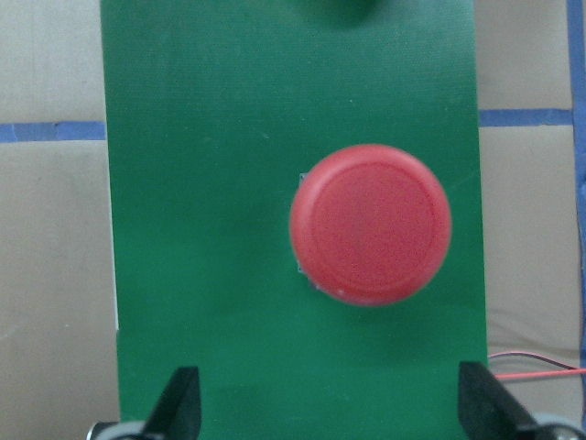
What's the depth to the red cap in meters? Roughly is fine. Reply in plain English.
Around 0.14 m.
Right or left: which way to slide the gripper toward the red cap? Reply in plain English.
Hmm, right.
